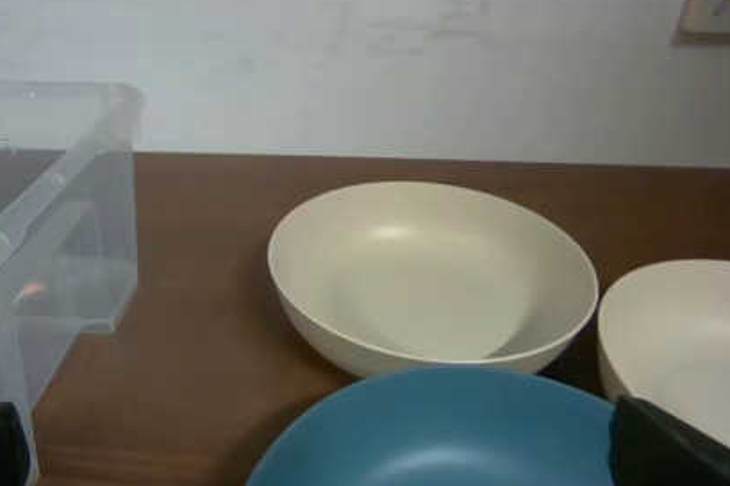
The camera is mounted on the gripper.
does the tool need to go right to center on the container located at (13, 206)
A: No B: Yes
A
In the image from the wrist camera, what shift lines the gripper up on the blue bowl located at (448, 454)?
A: left by 69 millimetres and down by 145 millimetres B: right by 69 millimetres and down by 145 millimetres C: left by 69 millimetres and up by 145 millimetres D: right by 69 millimetres and up by 145 millimetres
B
how far left or right do the fingers have to go to be in line with the white bowl located at (429, 276)
A: left by 89 millimetres B: right by 89 millimetres
B
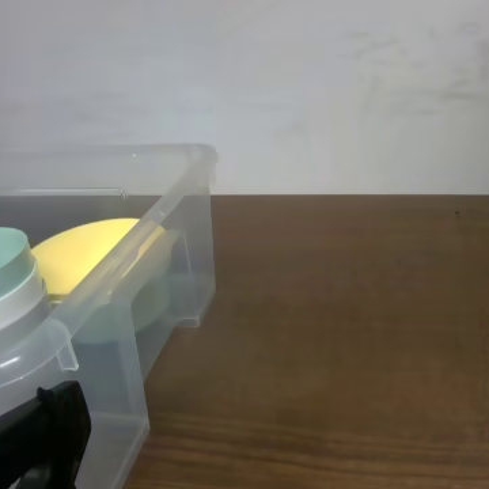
does the tool need to go right to center on the container located at (38, 192)
A: No B: Yes
A
